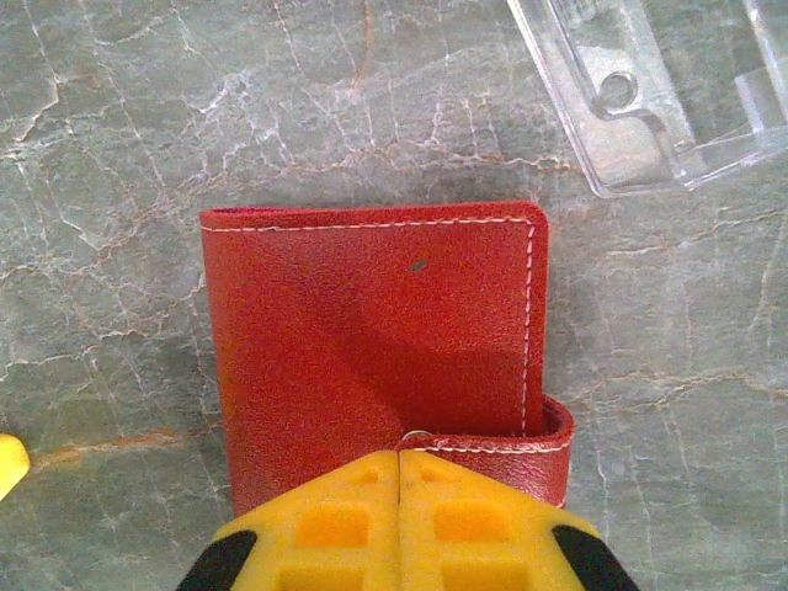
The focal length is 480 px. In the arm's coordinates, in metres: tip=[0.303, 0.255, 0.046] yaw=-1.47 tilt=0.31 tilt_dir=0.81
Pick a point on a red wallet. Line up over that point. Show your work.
Red wallet: pixel (376, 326)
Where the gripper would land: (409, 447)
Error right in the picture ≈ -0.007 m
Error up in the picture ≈ 0.026 m
Picture right, in the arm's axes = (cos(yaw), sin(yaw)) = (cos(-1.47), sin(-1.47)) = (0.101, -0.995)
Picture up, in the arm's axes = (-sin(yaw), cos(yaw)) = (0.995, 0.101)
Move = error right × picture right + error up × picture up = -0.007 × (0.101, -0.995) + 0.026 × (0.995, 0.101) = (0.025, 0.010) m
Goal = tip + move = (0.303, 0.255) + (0.025, 0.010) = (0.328, 0.265) m
Distance to move = √(0.025² + 0.010²) = 0.027 m
Lined up already (within 0.02 m)? 0.027 ≥ 0.02, so no
